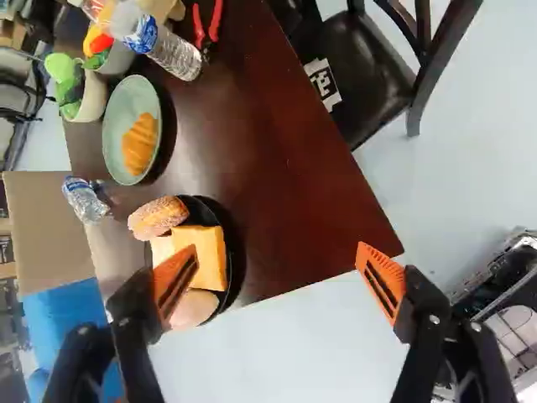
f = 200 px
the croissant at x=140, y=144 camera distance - 16.8 inches.
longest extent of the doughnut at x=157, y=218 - 4.4 inches.
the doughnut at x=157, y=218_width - 2.5 inches.
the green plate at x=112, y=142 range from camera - 20.6 inches.
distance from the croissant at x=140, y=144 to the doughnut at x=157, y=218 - 7.3 inches.
